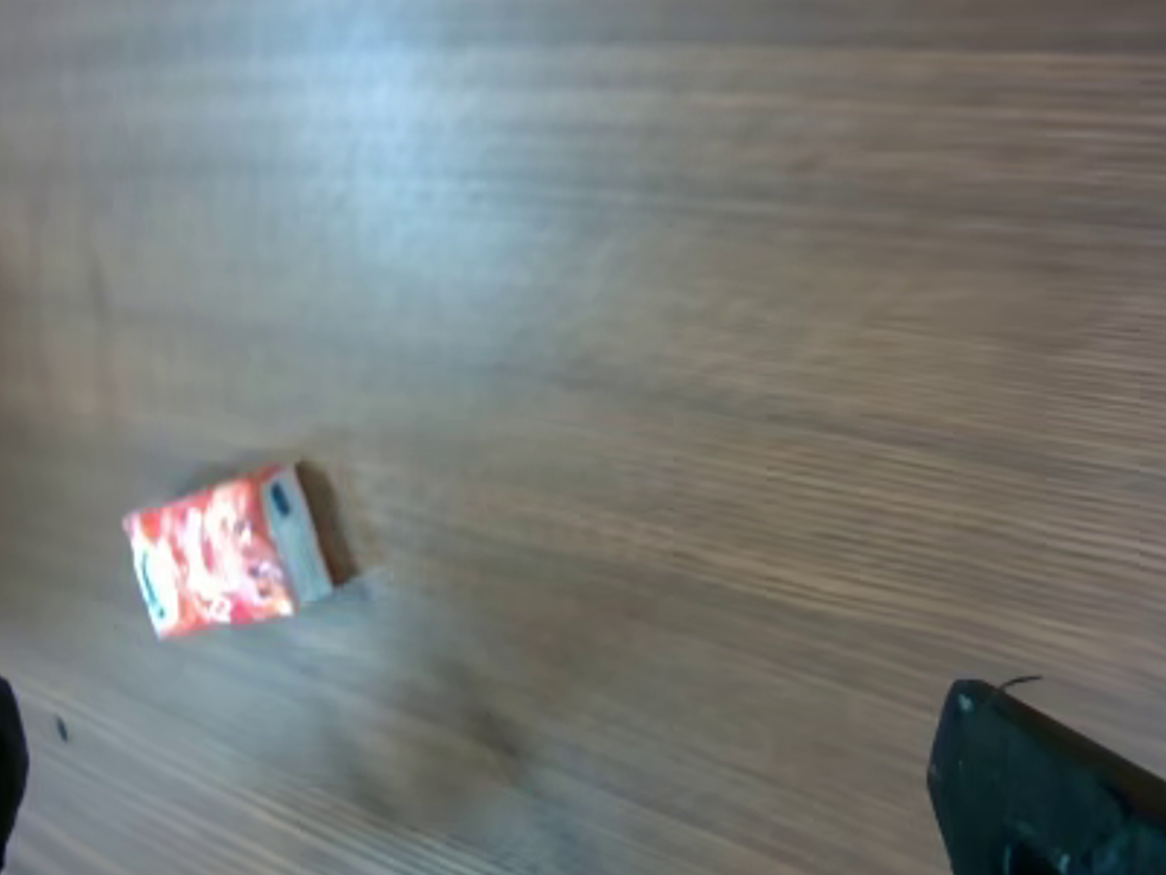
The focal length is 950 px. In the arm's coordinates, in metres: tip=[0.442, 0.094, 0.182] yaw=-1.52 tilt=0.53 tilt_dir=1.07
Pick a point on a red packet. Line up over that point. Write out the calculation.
Red packet: pixel (225, 543)
Spot straight below the gripper: (790, 405)
Gap right in the picture ≈ -0.185 m
Gap up in the picture ≈ -0.063 m
Picture right, in the arm's axes = (cos(yaw), sin(yaw)) = (cos(-1.52), sin(-1.52)) = (0.051, -0.999)
Picture up, in the arm's axes = (-sin(yaw), cos(yaw)) = (0.999, 0.051)
Move = gap right · picture right + gap up · picture up = -0.185 · (0.051, -0.999) + (-0.063) · (0.999, 0.051) = (-0.072, 0.182) m
Target = tip + move = (0.442, 0.094) + (-0.072, 0.182) = (0.370, 0.276) m
Distance to move = √((-0.072)² + 0.182²) = 0.196 m
Lined up already (within 0.02 m)? 0.196 ≥ 0.02, so no
